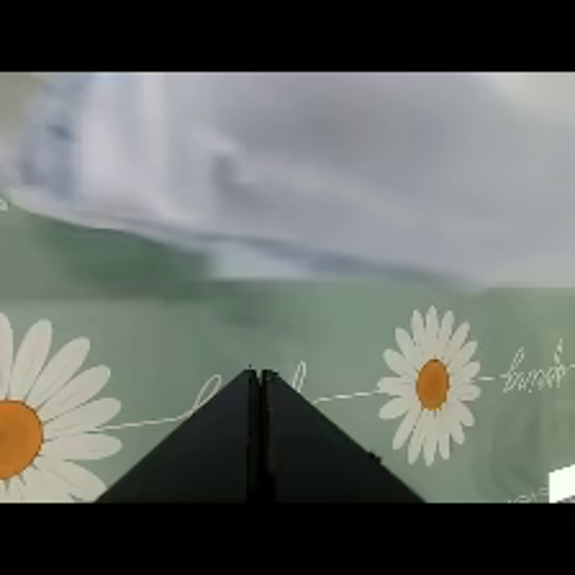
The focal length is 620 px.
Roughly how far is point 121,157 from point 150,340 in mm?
100

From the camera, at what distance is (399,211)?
0.453 metres

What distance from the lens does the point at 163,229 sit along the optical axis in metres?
0.343

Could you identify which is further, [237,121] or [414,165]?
[414,165]

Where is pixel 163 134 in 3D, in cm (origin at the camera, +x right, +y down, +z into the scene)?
(-5.8, -9.0, 34.2)

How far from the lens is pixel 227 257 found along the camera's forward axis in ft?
1.207

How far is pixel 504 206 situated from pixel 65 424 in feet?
1.318

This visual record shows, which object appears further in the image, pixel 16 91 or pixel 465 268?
pixel 465 268

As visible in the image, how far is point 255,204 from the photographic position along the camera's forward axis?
379 mm

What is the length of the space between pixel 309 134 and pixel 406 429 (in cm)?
22.8

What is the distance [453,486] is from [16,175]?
39.6cm

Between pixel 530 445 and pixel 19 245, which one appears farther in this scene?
pixel 530 445

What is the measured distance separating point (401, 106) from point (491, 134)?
0.361 ft

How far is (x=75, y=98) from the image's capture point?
313 mm

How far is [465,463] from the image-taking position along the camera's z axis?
50.6 centimetres

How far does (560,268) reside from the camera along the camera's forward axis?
0.586 meters

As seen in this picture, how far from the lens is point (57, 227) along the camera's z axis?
1.016 feet

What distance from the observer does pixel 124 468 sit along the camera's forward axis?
33.3cm

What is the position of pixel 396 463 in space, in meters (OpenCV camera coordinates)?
(0.095, 0.123, 0.457)

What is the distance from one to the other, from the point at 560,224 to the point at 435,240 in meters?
0.184

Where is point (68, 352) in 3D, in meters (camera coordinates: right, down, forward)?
(-0.102, 0.028, 0.314)
